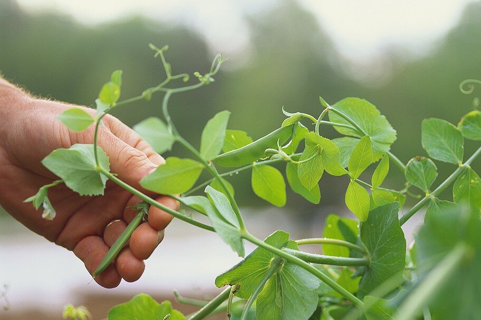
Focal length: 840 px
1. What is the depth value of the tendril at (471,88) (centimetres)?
Maybe 78.2 cm.
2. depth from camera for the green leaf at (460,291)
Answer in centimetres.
Approximately 42.0 cm.
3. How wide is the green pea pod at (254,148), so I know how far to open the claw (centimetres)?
Probably around 1.4 cm.
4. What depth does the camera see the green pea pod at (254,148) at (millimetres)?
Looks like 640 mm.
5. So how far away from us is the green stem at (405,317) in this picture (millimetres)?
I'd estimate 405 mm.
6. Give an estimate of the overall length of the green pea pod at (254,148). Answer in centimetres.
I make the green pea pod at (254,148) about 6.4 cm.
